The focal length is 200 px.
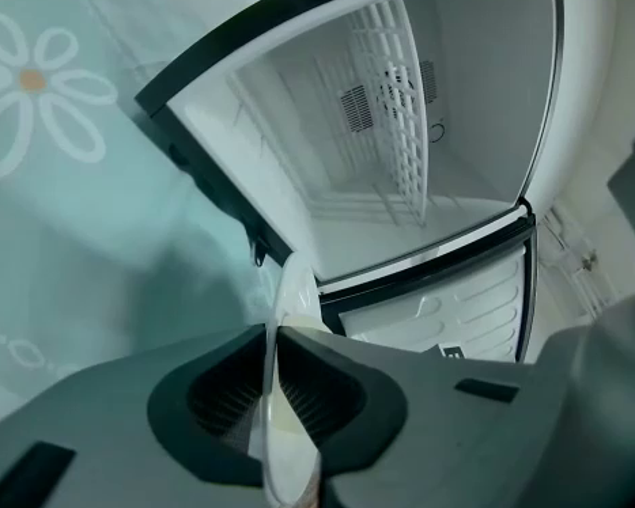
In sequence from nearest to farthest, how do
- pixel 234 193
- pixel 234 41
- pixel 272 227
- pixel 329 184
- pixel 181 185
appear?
pixel 234 41
pixel 181 185
pixel 234 193
pixel 272 227
pixel 329 184

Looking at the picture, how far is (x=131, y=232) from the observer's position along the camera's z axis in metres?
0.11

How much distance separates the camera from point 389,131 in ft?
1.05

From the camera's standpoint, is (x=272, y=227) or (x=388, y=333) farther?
(x=388, y=333)

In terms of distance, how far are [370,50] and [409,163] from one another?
0.594 feet

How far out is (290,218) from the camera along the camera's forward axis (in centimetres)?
31.6

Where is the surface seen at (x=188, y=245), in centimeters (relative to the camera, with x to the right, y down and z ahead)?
(-11.7, -0.5, 16.4)

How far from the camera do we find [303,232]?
367 mm

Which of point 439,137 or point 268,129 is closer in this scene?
point 268,129

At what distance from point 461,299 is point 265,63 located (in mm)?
536

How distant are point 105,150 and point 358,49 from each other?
1.228 ft

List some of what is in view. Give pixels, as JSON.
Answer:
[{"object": "plate", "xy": [288, 443]}]

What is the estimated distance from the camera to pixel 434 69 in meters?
0.28

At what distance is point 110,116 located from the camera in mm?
90

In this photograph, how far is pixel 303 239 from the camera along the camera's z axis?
0.35 meters

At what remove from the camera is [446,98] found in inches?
12.95

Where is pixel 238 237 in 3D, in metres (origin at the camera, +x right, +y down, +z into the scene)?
(-0.097, -0.020, 0.240)

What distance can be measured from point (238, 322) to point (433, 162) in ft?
1.64
